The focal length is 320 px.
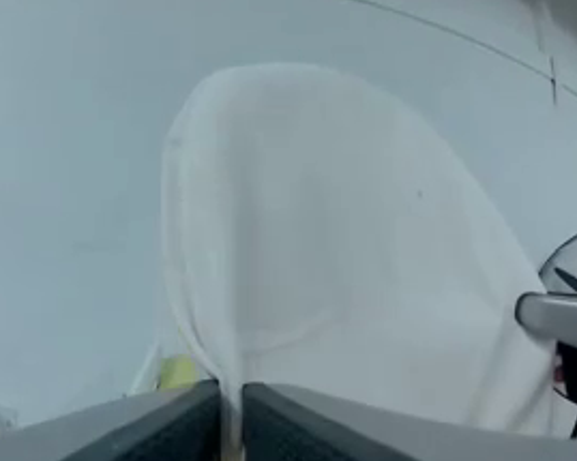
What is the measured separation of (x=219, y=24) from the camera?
3.499 ft

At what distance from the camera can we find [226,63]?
1078mm

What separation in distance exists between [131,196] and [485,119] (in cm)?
148.6

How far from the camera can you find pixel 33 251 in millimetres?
963

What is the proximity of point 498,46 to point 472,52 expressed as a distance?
19.4cm

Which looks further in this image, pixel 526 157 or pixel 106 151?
pixel 526 157

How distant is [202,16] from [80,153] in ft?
2.284

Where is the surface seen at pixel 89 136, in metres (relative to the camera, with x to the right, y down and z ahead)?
(-0.706, -0.340, 0.991)

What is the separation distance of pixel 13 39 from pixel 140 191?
87.6 cm

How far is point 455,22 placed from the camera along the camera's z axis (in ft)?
4.174

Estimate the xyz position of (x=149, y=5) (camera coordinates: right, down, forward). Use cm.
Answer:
(-51.0, -87.5, 100.9)

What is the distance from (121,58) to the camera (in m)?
1.000

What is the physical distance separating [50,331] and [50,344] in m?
0.053

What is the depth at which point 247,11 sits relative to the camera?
3.560 ft

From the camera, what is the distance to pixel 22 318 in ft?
3.142

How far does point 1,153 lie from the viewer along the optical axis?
36.10 inches

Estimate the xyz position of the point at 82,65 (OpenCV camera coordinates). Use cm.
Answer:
(-75.3, -62.5, 97.0)

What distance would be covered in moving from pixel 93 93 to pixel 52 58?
9.77 inches

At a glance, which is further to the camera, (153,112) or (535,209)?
(535,209)

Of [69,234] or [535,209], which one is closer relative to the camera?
[69,234]

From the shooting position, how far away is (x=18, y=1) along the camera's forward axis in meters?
0.885
